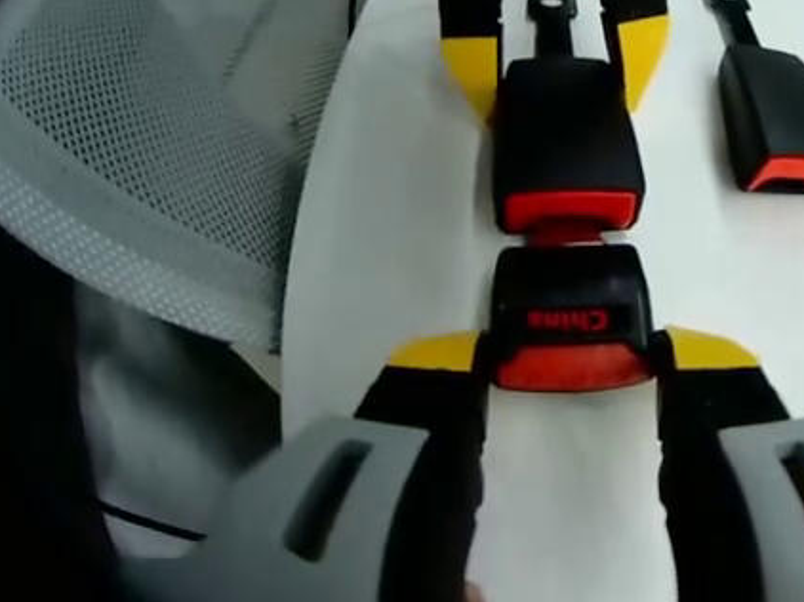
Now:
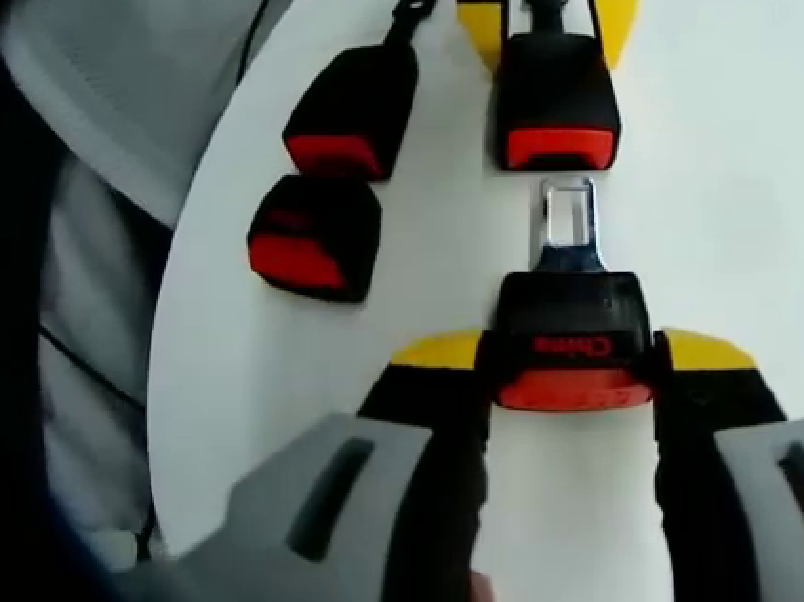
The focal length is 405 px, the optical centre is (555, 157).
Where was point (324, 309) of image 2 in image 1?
[576, 398]
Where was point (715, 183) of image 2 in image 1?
out of view
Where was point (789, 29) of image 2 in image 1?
out of view
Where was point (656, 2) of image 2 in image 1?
[790, 9]
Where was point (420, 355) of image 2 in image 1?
on the gripper
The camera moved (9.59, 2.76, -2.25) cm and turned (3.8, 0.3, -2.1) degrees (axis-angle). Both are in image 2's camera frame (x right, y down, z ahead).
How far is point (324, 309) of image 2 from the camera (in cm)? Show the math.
Match in image 1: (576, 398)
Lens distortion: too large to triangulate
Estimated depth: about 13.5 cm
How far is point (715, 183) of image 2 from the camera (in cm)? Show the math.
Match in image 1: out of view, so can't triangulate
Estimated depth: about 17.7 cm
